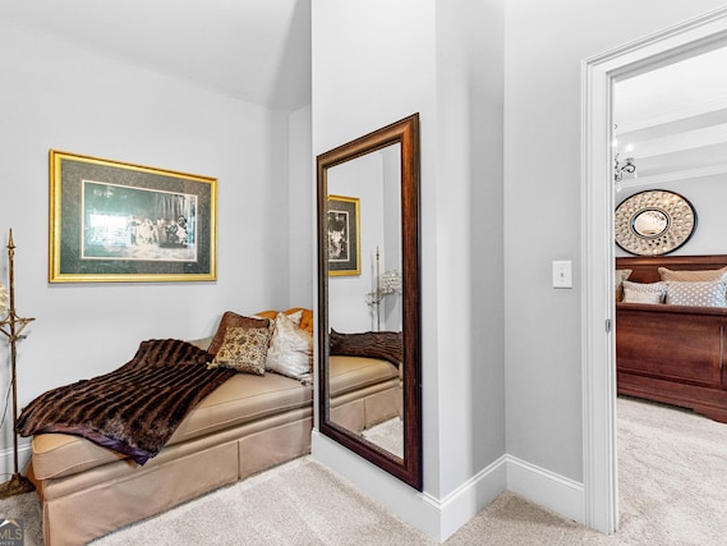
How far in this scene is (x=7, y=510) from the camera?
179 centimetres

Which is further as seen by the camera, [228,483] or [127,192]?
[127,192]

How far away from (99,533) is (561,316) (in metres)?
2.27

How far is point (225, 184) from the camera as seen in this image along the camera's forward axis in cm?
303

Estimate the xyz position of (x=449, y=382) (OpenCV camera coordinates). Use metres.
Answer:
(0.37, 0.48, 1.69)

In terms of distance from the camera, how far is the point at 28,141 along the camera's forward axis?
2.17 meters

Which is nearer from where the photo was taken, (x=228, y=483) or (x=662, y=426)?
(x=228, y=483)

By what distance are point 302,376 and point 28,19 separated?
2.62 metres

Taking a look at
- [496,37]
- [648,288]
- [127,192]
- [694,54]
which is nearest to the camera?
[694,54]

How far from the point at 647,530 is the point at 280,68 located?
134 inches

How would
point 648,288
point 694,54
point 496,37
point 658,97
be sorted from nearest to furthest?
point 694,54 < point 496,37 < point 658,97 < point 648,288

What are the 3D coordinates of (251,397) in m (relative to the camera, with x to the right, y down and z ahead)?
(-0.63, 0.69, 2.11)

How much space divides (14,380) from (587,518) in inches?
112

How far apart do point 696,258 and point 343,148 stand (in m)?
5.34

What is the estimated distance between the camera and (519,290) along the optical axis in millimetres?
1964

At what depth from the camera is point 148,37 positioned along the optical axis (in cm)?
237

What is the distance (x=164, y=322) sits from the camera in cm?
272

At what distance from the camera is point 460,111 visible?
173 centimetres

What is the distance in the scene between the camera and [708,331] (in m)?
3.04

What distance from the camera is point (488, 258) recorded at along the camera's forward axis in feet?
6.27

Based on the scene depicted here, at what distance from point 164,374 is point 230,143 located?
1845mm

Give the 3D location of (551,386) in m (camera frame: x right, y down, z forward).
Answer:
(0.89, 0.54, 1.85)

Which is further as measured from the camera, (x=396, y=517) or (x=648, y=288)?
(x=648, y=288)
